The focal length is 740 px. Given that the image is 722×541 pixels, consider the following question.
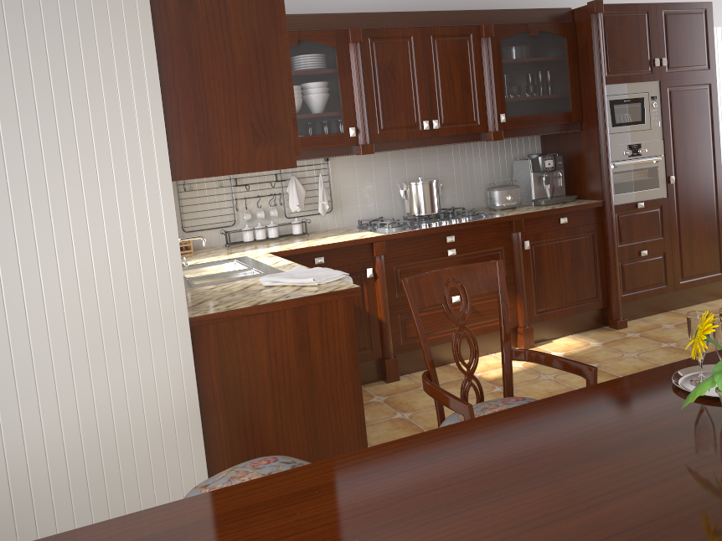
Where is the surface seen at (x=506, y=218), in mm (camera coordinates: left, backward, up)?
(-847, -4290, 305)

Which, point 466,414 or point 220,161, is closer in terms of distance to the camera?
point 466,414

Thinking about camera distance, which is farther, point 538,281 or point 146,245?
point 538,281

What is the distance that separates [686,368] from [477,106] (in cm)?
295

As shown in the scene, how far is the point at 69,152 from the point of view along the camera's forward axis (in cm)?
201

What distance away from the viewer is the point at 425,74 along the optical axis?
4159 mm

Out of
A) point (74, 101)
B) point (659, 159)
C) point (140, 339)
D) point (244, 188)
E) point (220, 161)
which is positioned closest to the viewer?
point (74, 101)

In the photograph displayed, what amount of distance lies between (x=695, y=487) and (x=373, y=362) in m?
3.04

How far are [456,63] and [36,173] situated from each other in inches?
112

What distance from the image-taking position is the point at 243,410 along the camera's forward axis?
8.35 ft

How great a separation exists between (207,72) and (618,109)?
10.1 feet

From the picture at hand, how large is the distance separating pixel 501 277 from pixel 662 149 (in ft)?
10.3

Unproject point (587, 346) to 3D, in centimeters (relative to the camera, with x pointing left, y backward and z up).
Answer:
(-133, -439, -44)

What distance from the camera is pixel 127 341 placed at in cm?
219

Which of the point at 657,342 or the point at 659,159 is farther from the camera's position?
the point at 659,159

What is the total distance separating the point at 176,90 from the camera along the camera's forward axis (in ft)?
7.70

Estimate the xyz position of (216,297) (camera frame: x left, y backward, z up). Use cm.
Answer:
(52, -272, -10)

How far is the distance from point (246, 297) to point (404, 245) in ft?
5.25

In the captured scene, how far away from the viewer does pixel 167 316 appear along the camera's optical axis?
2.31 meters

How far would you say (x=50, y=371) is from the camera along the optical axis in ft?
6.56

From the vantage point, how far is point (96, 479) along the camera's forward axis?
213 centimetres

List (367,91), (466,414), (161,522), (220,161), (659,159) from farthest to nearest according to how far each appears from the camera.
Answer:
(659,159)
(367,91)
(220,161)
(466,414)
(161,522)

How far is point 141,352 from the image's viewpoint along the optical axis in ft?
7.34
